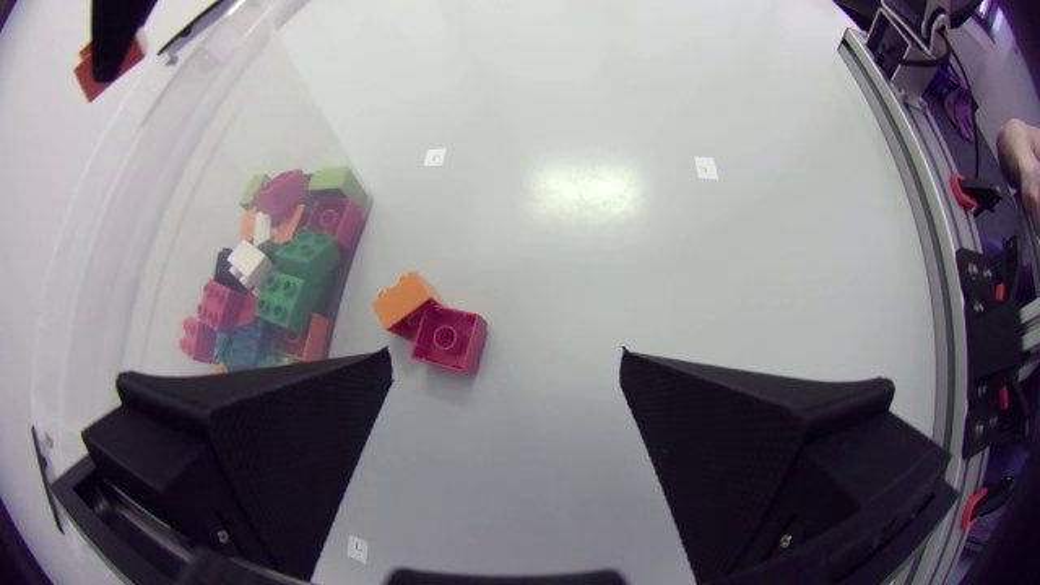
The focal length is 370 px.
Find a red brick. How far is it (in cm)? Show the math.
Pixel: (447, 338)
Opposite edges: (416, 328), (481, 347)
Size in the image = √((481 − 416)² + (347 − 328)²) = 68 px
True size ≈ 3.7 cm
Distance = focal length × true size ÷ size in the image = 370 × 3.7 ÷ 68 = 20.1 cm
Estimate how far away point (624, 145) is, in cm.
23.7
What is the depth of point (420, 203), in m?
0.25
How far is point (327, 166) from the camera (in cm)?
20.2
